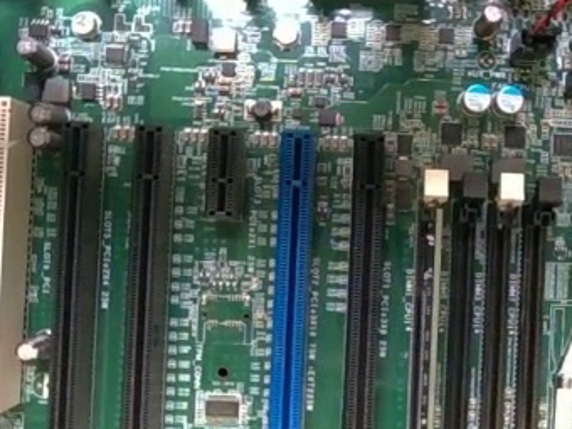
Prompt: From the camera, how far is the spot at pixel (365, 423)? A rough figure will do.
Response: I'd say 0.18 meters.

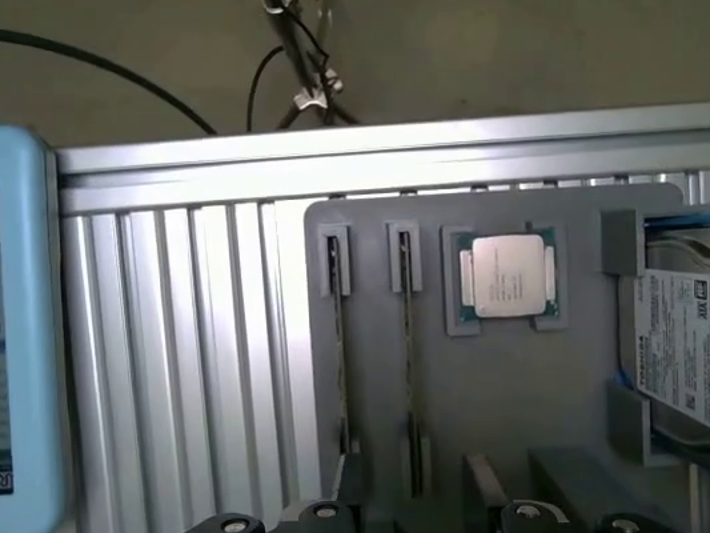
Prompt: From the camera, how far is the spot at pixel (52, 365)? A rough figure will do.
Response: I'd say 0.27 meters.

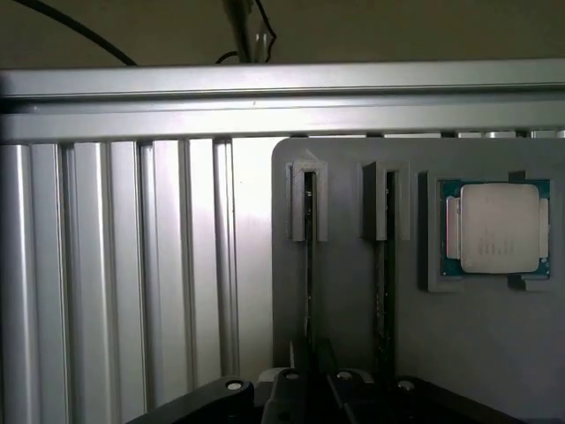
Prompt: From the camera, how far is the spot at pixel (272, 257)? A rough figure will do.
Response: I'd say 0.17 meters.

